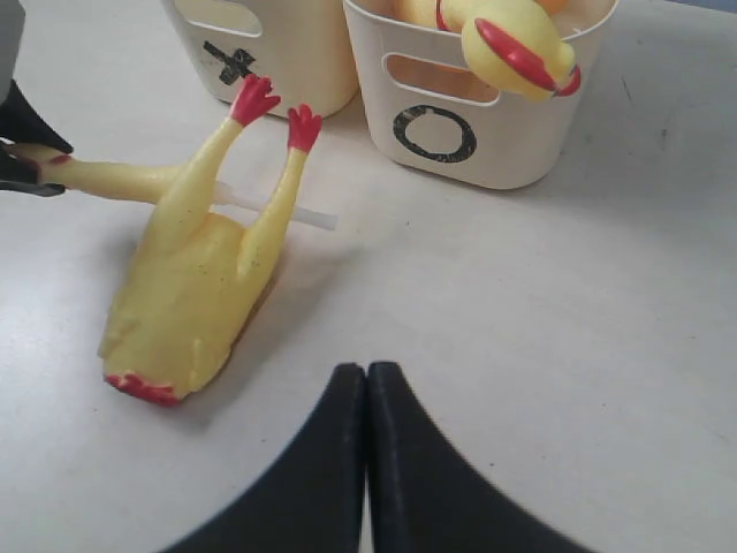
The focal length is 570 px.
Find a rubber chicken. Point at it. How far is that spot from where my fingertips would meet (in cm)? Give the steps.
Where the fingertips would meet: at (364, 405), depth ≈ 12.0 cm
Rubber chicken: at (200, 270), depth ≈ 34.0 cm
Ahead = object depth − fingertip depth = 34.0 − 12.0 = 22.0 cm
Right of the fingertips ≈ -9.9 cm
Down from the fingertips ≈ -2.3 cm
Total distance = √(ahead² + right² + down²) = √(22.0² + (-9.9)² + (-2.3)²) = 24.2 cm
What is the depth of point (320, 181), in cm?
46.9
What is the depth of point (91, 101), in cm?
55.6
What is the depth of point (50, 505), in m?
0.348
